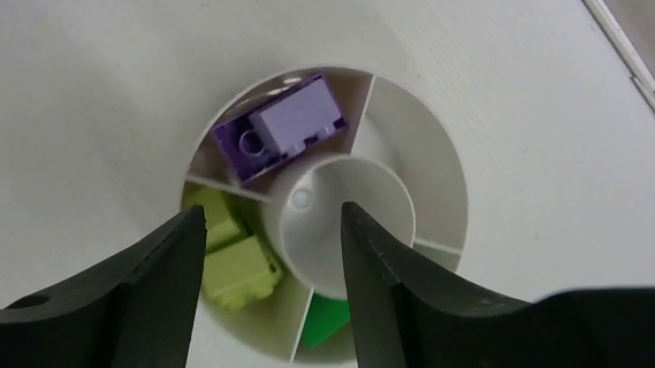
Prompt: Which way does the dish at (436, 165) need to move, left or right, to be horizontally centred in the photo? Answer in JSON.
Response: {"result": "left"}

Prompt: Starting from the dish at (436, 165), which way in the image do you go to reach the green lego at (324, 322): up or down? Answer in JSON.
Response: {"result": "down"}

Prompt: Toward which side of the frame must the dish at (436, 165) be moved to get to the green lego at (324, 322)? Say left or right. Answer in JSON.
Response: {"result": "left"}

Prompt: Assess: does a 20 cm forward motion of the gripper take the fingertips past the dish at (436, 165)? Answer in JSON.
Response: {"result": true}

